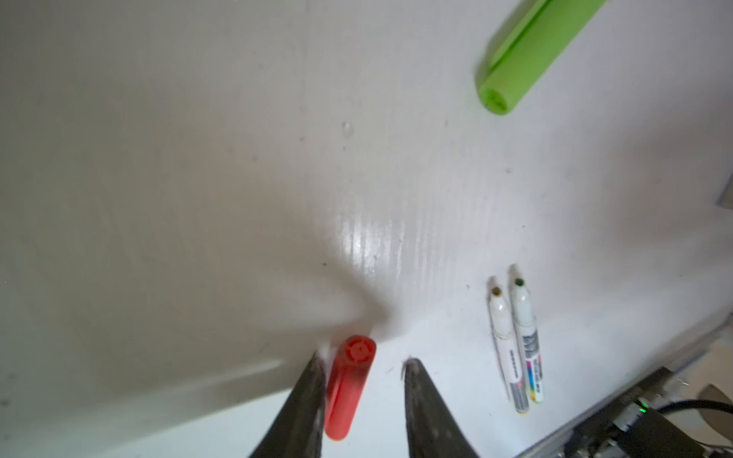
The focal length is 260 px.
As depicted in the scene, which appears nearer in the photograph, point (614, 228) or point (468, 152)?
point (468, 152)

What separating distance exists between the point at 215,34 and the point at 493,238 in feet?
0.33

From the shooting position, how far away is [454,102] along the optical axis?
7.0 cm

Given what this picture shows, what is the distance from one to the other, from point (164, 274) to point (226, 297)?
1.5 cm

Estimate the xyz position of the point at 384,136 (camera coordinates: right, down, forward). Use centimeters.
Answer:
(0.5, -2.2, 6.7)

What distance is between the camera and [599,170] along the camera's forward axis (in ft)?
0.35

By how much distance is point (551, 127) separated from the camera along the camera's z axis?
0.09 meters

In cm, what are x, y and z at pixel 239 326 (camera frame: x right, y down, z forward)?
(-3.7, 2.7, 7.4)

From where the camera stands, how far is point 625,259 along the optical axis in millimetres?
156

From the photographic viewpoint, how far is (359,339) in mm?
93

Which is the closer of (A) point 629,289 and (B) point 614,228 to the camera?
(B) point 614,228

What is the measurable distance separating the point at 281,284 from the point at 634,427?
18.28 inches

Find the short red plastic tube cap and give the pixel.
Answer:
(351, 384)

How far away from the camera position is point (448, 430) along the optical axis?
0.06 meters

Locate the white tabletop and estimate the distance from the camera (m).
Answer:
(197, 199), 0.057 m

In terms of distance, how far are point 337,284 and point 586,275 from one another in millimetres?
148

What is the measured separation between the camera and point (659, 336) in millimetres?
271

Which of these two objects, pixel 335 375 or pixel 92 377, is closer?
pixel 92 377

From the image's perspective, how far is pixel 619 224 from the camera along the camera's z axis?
5.28 inches
